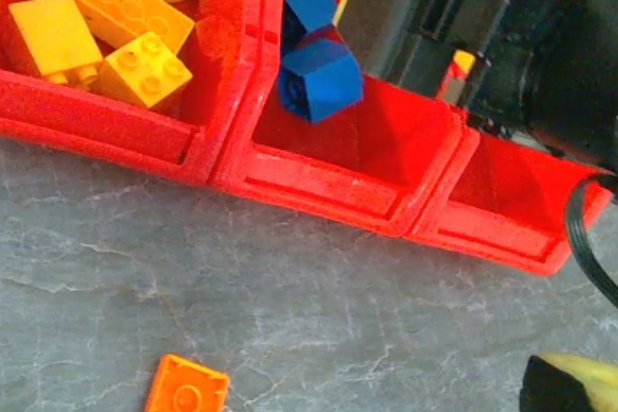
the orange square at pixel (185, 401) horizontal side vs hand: left
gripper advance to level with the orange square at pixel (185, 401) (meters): 0.11
